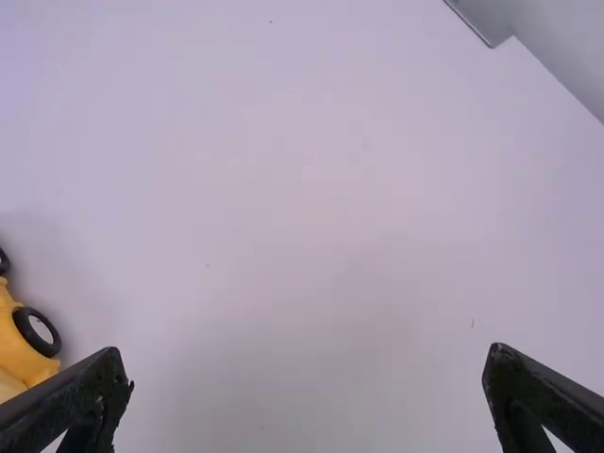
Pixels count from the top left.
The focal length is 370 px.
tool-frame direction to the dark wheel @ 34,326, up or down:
Down
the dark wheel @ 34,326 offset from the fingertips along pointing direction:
2.4 inches
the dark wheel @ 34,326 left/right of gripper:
Left
